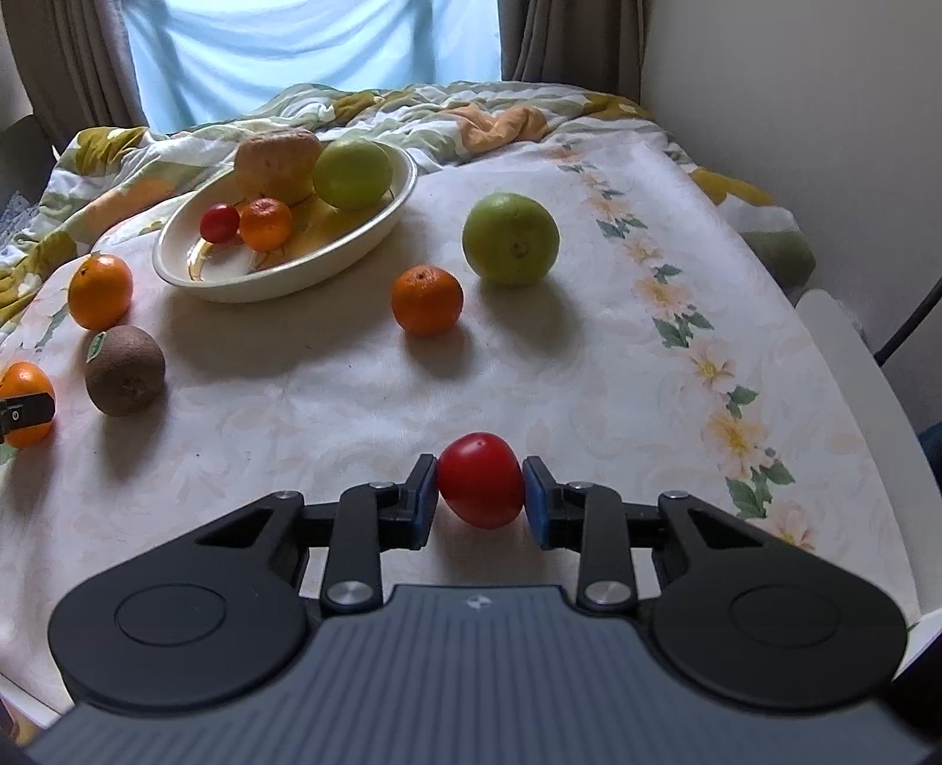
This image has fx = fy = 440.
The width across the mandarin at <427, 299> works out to 3.6 cm.
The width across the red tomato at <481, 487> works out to 2.6 cm.
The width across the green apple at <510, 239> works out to 5.2 cm.
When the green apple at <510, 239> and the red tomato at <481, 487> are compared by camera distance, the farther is the green apple.
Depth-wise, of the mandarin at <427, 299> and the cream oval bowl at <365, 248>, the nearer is the mandarin.
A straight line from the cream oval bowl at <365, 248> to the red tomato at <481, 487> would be 17.3 cm long.
